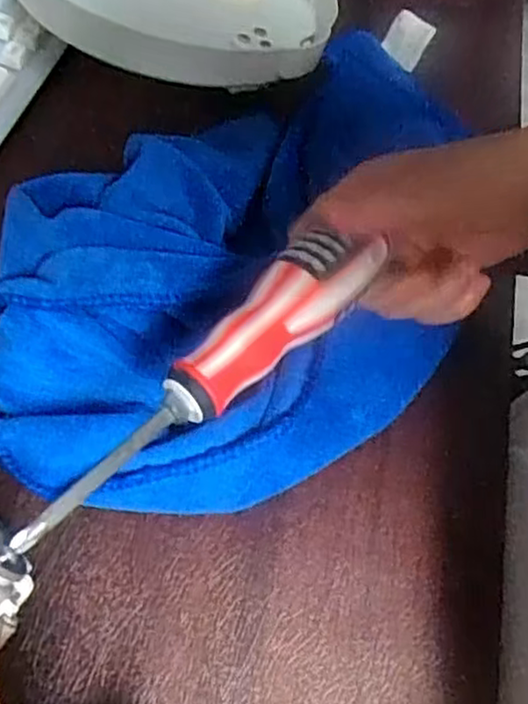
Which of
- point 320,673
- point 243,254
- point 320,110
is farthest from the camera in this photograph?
point 320,110

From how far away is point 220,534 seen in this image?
33.5 cm

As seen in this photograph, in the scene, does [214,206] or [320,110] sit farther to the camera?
[320,110]

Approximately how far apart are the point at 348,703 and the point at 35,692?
13.4 cm

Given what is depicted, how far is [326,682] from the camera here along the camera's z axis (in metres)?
0.314

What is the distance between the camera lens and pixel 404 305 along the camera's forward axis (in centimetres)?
30.4

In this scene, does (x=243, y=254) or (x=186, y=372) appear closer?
(x=186, y=372)

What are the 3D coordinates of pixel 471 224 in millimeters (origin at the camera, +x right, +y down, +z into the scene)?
(96, -59, 324)

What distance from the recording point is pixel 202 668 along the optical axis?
0.313m

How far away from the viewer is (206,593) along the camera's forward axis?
12.79 inches

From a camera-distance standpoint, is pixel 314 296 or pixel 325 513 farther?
pixel 325 513

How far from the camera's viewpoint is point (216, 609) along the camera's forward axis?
0.323 m

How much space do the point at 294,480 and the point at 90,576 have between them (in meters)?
0.104

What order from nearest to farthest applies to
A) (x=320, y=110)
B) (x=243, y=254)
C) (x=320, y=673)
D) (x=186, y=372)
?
1. (x=186, y=372)
2. (x=320, y=673)
3. (x=243, y=254)
4. (x=320, y=110)

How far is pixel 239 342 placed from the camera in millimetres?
254

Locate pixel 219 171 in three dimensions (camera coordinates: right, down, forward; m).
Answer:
(-0.025, -0.101, 0.380)

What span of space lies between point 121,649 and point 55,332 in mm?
146

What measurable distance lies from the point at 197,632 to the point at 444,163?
0.773 feet

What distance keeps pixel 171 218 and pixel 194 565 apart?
17.2 centimetres

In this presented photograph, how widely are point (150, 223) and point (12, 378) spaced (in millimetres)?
103

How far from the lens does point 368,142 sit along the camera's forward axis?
424mm

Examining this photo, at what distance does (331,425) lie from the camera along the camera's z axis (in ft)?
1.120

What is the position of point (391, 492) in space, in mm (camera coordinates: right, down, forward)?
(62, 67, 347)
